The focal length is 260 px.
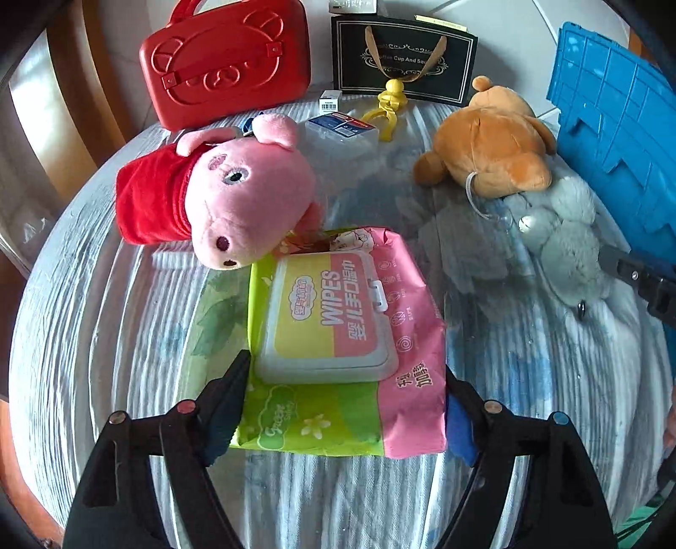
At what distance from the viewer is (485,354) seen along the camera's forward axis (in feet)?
0.526

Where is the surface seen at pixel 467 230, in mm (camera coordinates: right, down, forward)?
(123, -51, 219)

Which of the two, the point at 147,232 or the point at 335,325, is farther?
the point at 147,232

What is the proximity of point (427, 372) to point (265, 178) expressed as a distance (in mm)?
135

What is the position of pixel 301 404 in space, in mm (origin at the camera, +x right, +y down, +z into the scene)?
(-14, 47, 95)

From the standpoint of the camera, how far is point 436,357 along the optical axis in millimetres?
104

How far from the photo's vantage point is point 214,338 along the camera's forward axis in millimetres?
171

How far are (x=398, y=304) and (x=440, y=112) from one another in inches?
17.50

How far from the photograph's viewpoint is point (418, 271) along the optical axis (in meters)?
0.143

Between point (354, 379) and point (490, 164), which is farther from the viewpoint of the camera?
point (490, 164)

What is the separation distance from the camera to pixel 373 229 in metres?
0.175

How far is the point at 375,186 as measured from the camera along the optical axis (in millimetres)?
253

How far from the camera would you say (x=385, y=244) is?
0.555ft

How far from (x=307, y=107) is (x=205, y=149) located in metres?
0.319

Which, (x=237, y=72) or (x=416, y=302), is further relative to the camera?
(x=237, y=72)

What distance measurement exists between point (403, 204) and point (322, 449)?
21.9 centimetres

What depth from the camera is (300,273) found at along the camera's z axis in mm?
151

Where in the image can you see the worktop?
(106, 338)
